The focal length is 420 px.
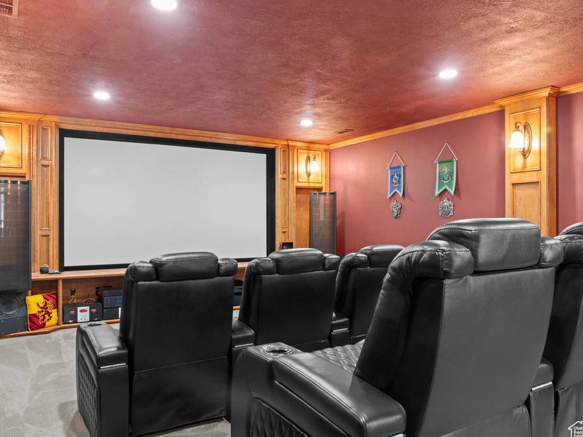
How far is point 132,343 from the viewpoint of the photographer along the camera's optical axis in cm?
202

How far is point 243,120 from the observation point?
5.66 metres

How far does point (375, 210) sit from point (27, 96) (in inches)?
188

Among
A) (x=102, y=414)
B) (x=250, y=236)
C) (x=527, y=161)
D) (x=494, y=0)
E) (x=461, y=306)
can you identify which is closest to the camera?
(x=461, y=306)

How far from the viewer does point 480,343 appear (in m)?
1.12

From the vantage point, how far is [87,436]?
230 centimetres

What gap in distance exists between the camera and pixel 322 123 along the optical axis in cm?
589

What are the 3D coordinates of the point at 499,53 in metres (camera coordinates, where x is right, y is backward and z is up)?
(1.65, -3.35, 1.31)

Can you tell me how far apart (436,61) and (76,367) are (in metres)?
3.47

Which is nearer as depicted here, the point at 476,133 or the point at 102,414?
the point at 102,414

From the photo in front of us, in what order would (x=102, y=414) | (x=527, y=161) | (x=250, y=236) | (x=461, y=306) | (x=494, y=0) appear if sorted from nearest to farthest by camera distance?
(x=461, y=306)
(x=102, y=414)
(x=494, y=0)
(x=527, y=161)
(x=250, y=236)

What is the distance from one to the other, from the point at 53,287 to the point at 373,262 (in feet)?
15.0

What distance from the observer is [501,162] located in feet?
15.6

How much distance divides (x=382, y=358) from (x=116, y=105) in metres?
4.72

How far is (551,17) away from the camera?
8.99 ft

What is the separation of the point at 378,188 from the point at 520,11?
398cm

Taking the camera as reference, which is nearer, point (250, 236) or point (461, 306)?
point (461, 306)

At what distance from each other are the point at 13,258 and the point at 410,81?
15.0 feet

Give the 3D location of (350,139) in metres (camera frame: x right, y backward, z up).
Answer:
(0.98, -7.01, 1.32)

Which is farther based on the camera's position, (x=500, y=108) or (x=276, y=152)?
(x=276, y=152)

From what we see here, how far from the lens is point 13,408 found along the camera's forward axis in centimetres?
268

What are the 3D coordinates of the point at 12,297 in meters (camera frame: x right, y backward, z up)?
(-3.09, -4.68, -0.88)

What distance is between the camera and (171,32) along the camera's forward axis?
295 centimetres
